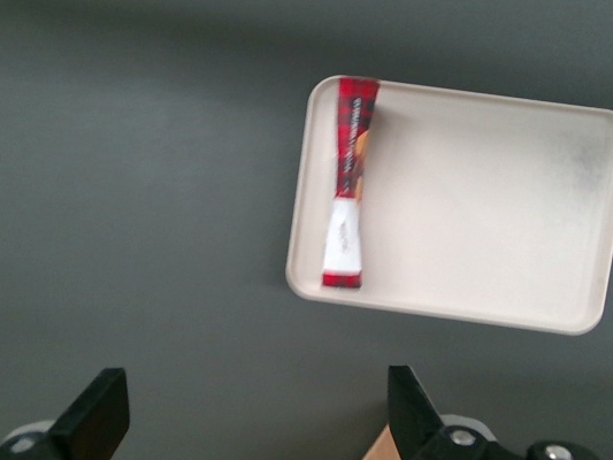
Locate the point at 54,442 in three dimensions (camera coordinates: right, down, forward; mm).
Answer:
(-61, 52, 105)

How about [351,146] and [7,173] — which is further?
[7,173]

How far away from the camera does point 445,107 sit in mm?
531

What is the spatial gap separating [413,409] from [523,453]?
538mm

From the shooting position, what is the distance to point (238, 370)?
1.810 feet

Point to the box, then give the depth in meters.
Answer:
(347, 182), 0.438 meters

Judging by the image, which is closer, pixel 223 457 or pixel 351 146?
pixel 351 146

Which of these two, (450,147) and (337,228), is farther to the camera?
(450,147)

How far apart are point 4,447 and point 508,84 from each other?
1.878 feet

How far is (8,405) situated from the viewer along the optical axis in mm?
556

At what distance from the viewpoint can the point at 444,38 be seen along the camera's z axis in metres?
0.528

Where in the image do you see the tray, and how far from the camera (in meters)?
(490,209), 0.537 meters

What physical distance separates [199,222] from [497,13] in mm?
430

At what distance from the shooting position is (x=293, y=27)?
0.528m

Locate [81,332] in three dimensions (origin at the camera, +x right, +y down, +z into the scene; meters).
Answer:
(-0.285, 0.130, 0.550)

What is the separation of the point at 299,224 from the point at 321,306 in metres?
0.103

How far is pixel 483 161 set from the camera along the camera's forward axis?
535 mm

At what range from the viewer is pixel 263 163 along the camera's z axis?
0.537 meters

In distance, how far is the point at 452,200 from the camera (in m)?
0.537
